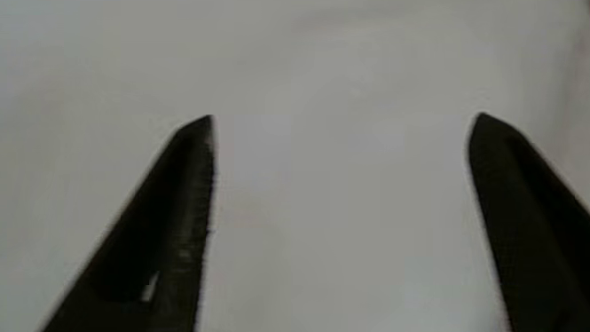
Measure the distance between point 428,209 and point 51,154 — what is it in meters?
0.252

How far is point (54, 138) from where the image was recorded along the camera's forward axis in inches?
10.64

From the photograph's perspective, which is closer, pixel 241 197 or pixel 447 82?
pixel 241 197

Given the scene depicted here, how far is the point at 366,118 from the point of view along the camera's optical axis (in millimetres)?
400

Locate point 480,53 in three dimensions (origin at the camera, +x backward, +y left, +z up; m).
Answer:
(-0.520, -0.169, 0.102)

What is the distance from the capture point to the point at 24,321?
0.255m

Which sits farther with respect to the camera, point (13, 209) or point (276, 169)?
point (276, 169)

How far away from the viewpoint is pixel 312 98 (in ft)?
1.239

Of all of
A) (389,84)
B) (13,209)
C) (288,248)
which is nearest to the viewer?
(13,209)

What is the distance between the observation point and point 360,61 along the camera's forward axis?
417 mm

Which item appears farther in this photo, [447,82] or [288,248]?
[447,82]

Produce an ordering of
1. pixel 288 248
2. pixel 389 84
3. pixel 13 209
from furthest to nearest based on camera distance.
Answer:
pixel 389 84 > pixel 288 248 > pixel 13 209

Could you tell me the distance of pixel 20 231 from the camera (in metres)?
0.257

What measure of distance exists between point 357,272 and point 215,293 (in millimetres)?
94

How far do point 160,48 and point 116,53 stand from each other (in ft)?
0.088

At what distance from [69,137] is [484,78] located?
36.8cm

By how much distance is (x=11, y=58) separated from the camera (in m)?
0.266

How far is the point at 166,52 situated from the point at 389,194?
0.173m

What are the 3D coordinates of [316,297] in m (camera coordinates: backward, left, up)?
(-0.332, -0.012, -0.075)

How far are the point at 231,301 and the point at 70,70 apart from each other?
14.4 centimetres

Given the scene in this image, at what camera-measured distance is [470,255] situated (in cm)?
41.4

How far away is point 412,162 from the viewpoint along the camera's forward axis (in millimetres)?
412

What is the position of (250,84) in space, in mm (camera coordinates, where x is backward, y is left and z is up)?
(-351, 27, 50)
